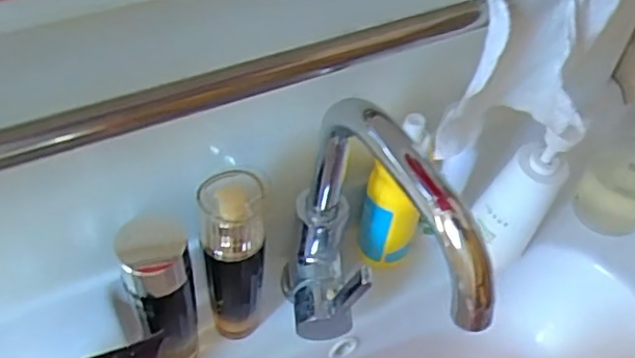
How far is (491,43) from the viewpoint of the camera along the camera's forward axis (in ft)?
1.301

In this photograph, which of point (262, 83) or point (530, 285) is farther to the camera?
point (530, 285)

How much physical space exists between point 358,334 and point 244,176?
212 millimetres

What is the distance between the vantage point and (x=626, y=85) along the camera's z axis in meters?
0.685

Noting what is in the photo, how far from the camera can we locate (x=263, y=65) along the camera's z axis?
331 mm

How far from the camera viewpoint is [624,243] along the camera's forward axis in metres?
0.666

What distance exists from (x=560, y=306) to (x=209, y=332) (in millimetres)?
334

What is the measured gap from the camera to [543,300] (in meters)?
0.615

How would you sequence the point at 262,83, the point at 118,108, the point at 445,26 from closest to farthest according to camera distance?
the point at 118,108
the point at 262,83
the point at 445,26

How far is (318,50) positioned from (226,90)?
5.7 centimetres

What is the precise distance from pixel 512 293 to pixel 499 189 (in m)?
0.132

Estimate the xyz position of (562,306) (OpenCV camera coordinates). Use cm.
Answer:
(23.6, 12.3, 61.1)

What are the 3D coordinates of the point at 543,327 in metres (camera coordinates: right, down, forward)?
(0.219, 0.143, 0.615)

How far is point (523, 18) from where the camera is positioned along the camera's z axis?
409 millimetres

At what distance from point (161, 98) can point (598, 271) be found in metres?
0.467

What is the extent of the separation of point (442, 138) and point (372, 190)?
0.099m

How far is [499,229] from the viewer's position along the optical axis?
0.558 metres

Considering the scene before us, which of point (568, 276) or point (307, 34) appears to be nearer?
point (307, 34)

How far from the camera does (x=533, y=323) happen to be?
617 mm

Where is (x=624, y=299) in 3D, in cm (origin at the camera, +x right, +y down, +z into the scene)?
(28.8, 11.3, 59.7)

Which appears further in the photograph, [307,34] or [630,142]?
[630,142]

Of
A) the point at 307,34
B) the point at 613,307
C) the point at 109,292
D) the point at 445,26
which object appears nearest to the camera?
the point at 445,26

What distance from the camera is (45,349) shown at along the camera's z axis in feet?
1.552
